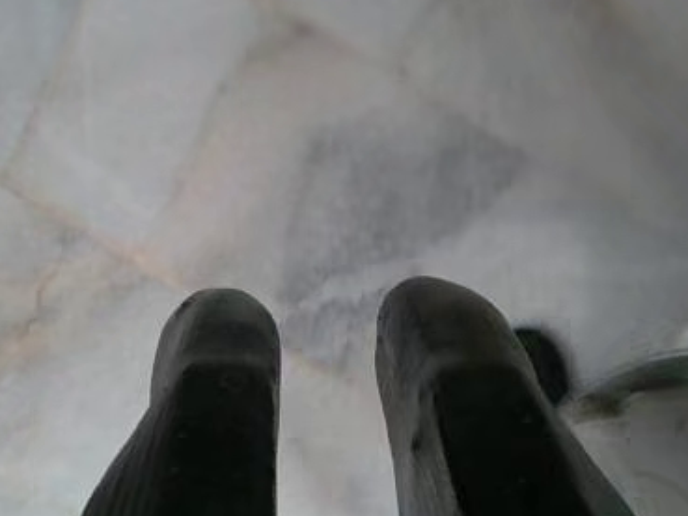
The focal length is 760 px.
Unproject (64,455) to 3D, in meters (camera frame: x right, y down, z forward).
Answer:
(-0.250, 0.178, 0.655)

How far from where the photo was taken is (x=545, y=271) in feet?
2.142

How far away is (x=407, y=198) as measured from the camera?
2.159 feet

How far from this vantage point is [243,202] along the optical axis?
659mm

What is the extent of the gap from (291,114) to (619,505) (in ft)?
2.031

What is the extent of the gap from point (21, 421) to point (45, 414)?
2.4 cm

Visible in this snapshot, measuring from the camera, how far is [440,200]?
65.8 centimetres

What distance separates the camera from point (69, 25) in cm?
66.7

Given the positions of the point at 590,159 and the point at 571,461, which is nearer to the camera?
the point at 571,461

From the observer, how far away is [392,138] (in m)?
0.660

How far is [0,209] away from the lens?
0.662 meters

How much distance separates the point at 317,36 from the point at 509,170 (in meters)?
0.200

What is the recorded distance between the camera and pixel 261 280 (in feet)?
2.154

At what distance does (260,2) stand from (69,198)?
0.240 metres

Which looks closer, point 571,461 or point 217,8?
point 571,461

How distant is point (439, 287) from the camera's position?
0.319ft

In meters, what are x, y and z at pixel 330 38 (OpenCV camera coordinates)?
(-0.012, -0.188, 0.665)

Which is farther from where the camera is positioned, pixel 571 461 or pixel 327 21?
pixel 327 21

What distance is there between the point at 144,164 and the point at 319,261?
0.579 feet

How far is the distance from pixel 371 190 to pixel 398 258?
6.2cm

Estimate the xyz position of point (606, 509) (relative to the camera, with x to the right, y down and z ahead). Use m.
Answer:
(0.021, 0.020, 0.062)
